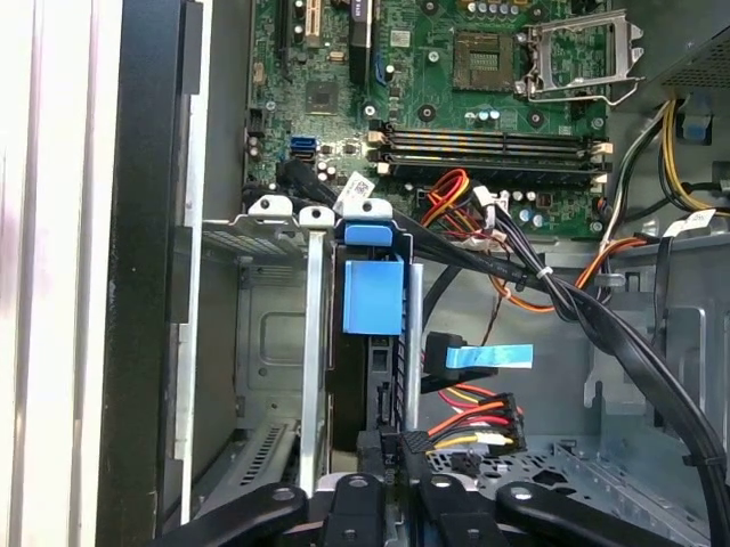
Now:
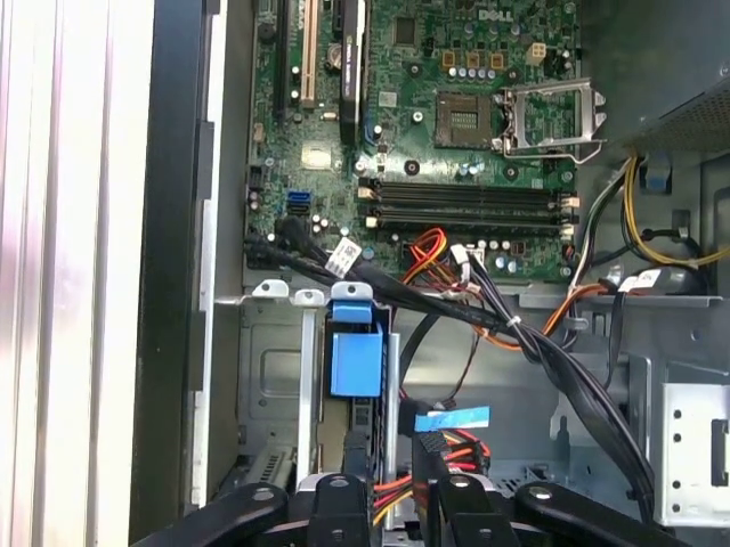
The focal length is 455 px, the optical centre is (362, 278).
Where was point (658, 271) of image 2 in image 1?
[711, 211]
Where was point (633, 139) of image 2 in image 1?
[676, 72]
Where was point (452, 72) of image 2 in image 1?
[471, 7]
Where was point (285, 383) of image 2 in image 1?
[288, 351]
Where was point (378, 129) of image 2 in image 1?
[390, 68]
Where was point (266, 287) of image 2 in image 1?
[265, 204]
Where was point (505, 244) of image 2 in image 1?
[531, 195]
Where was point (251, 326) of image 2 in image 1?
[250, 287]
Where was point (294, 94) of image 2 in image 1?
[298, 29]
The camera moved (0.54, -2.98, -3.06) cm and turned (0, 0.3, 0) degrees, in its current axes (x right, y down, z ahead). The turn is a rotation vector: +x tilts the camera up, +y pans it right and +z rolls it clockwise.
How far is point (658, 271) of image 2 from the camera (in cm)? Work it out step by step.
In image 1: (711, 211)
Lens distortion: small
With the camera's turn undone = (711, 211) rotated by (0, -0.3, 0) degrees = (707, 211)
Parallax in y = 211 - 271 = -60 px
Pixels from centre = 211 - 278 = -67 px
Depth = (focal length · move down - pixels from centre · move ahead) / parallax = (455 · (-2.98) - (-67) · (-3.06)) / (-60) = (-1355.9 - 205.02) / (-60) = -1560.92 / (-60) = 26.0 cm
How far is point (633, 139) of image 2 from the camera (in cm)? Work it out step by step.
In image 1: (676, 72)
Lens distortion: small
With the camera's turn undone = (676, 72) rotated by (0, -0.3, 0) degrees = (672, 73)
Parallax in y = 73 - 139 = -66 px
Pixels from centre = 73 - 278 = -205 px
Depth = (focal length · move down - pixels from centre · move ahead) / parallax = (455 · (-2.98) - (-205) · (-3.06)) / (-66) = (-1355.9 - 627.3) / (-66) = -1983.2 / (-66) = 30.0 cm
